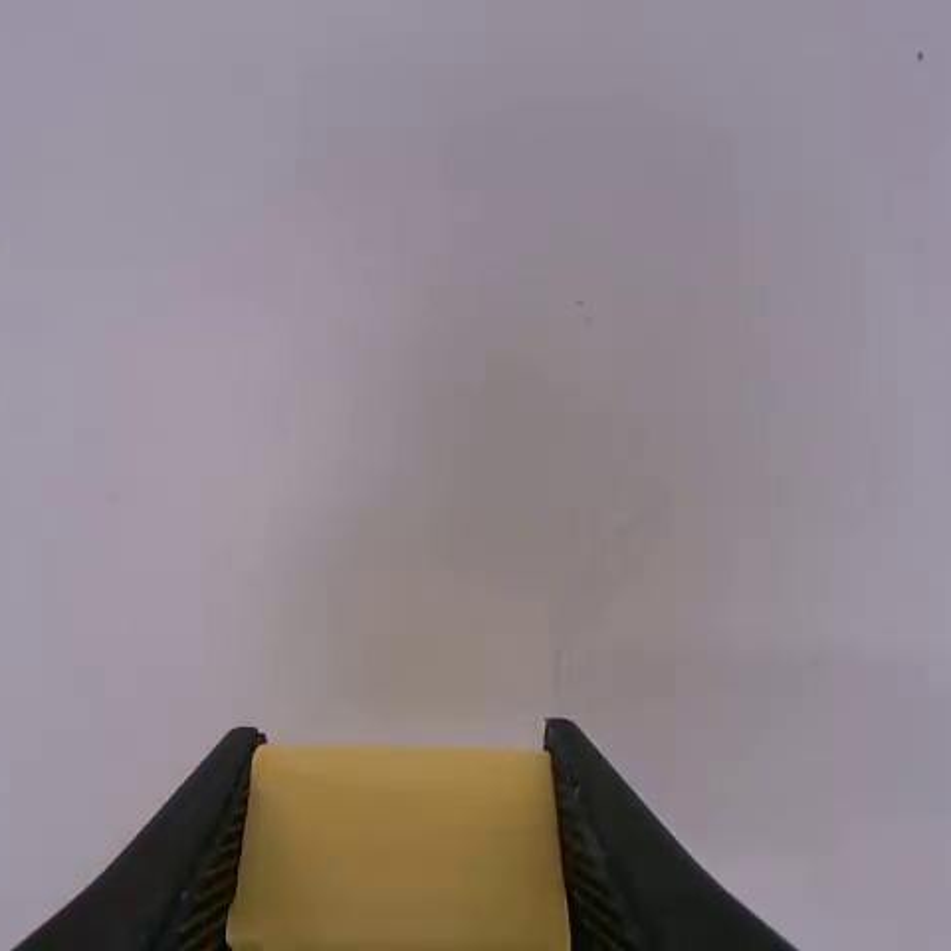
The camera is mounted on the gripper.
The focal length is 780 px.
How far must the fingertips go to be at the block at (403, 852), in cm?
=> 1.9
